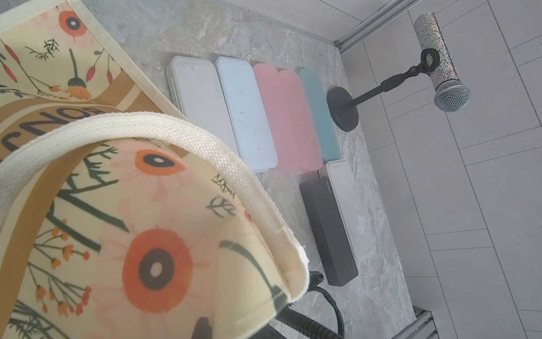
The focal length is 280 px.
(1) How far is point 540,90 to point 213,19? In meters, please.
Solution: ~0.67 m
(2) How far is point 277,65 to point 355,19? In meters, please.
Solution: ~0.32 m
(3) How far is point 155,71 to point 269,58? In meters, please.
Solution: ~0.29 m
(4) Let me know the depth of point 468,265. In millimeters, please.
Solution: ~774 mm
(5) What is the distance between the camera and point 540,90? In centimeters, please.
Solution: ~69 cm
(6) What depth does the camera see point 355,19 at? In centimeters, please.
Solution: ~83 cm
